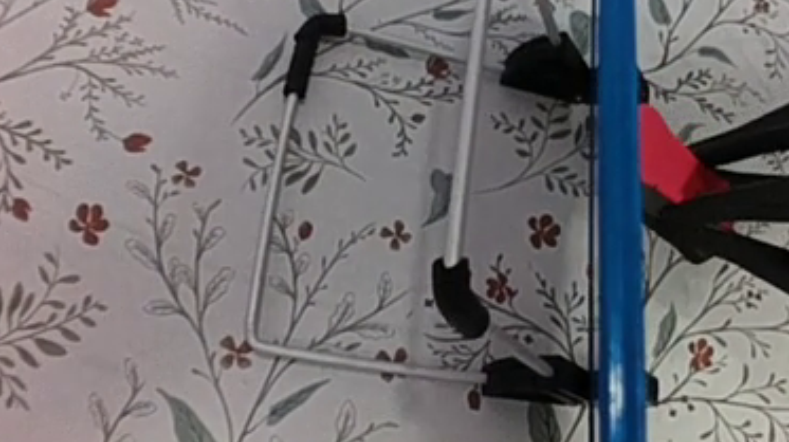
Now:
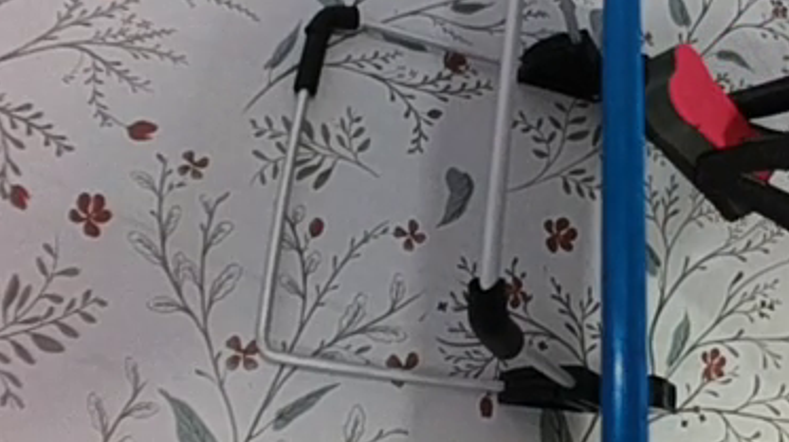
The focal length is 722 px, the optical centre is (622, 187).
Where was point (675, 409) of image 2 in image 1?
[663, 399]
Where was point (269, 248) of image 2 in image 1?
[258, 251]
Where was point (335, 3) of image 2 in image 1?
[320, 13]
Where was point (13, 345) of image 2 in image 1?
[18, 350]
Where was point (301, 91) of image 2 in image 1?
[289, 100]
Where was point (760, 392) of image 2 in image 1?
[749, 381]
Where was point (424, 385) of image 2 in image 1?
[412, 379]
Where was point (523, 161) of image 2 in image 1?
[506, 161]
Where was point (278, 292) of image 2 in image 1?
[268, 293]
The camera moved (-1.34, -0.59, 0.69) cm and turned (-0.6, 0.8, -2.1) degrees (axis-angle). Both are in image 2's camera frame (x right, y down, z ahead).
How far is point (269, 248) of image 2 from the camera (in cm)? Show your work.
Same point in image 1: (258, 251)
Lens distortion: too large to triangulate
Estimated depth: about 25.0 cm
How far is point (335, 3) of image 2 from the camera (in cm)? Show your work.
Same point in image 1: (320, 13)
Lens distortion: too large to triangulate
Estimated depth: about 30.2 cm
